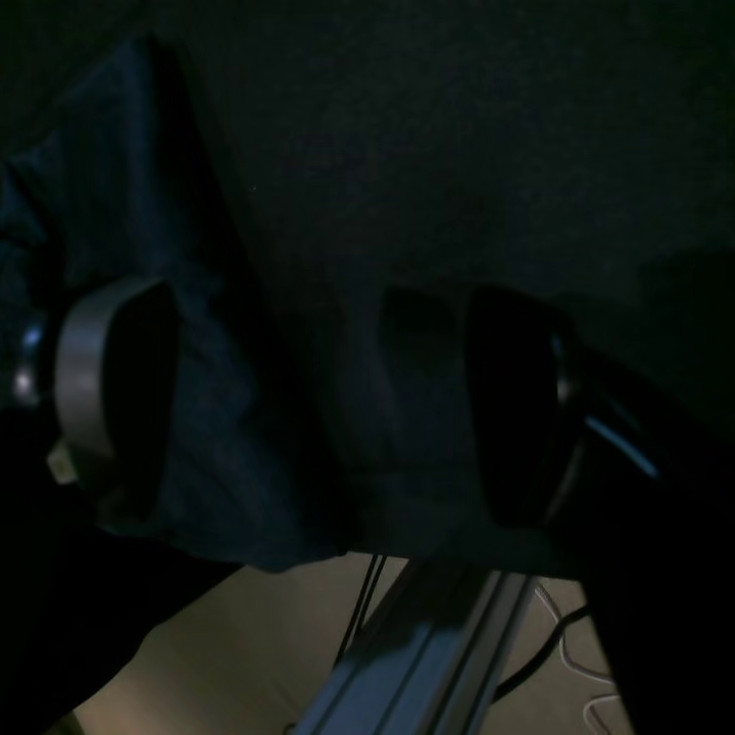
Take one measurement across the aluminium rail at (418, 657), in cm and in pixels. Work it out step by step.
Actual size ≈ 8.3 cm
Endpoints: (362, 636), (495, 688)
Apparent size = sqrt((495 - 362)^2 + (688 - 636)^2) = 143 px
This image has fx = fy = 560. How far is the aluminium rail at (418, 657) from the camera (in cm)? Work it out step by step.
Distance from the camera = focal length * actual size / apparent size = 560 * 8.3 / 143 = 32.5 cm
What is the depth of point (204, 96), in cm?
21.7
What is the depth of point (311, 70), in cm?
19.0
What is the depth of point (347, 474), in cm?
25.2
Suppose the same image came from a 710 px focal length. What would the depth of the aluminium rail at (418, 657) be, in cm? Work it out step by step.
Distance from the camera = focal length * actual size / apparent size = 710 * 8.3 / 143 = 41.2 cm
